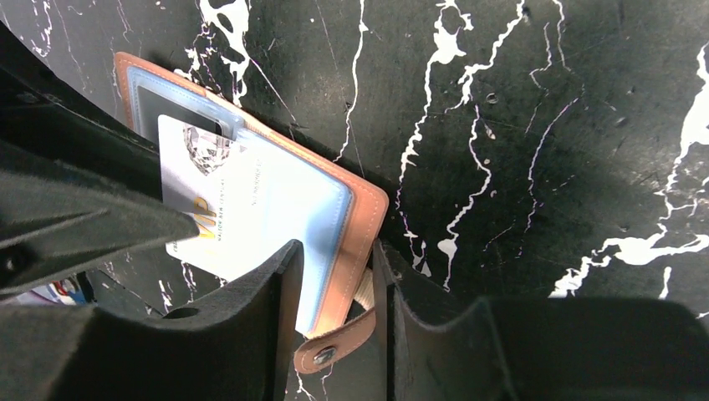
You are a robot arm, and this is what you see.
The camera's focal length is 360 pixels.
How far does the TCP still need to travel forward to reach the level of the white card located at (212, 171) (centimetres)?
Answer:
3.5 cm.
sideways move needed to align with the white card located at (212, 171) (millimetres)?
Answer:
Left by 56 mm.
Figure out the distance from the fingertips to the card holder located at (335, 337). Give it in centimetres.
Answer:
3.6 cm.
